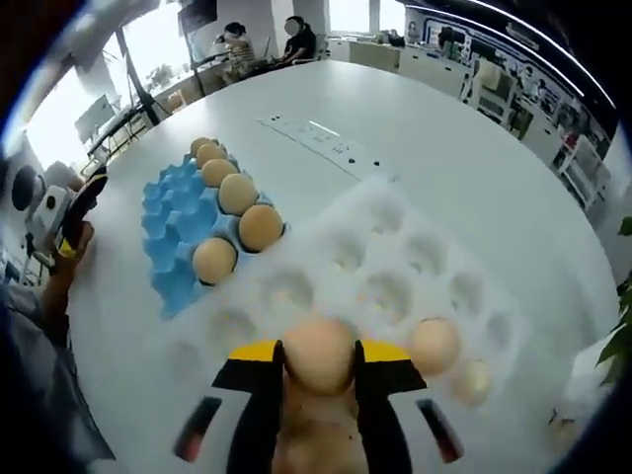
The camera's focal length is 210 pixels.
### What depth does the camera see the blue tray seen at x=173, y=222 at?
Its depth is about 7.1 in.

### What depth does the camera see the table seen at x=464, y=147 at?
Its depth is about 11.5 in.

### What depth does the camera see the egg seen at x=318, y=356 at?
Its depth is about 3.6 in.

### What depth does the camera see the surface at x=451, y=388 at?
Its depth is about 3.8 in.

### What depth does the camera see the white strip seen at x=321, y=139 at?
Its depth is about 11.5 in.

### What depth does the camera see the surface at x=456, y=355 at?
Its depth is about 4.2 in.

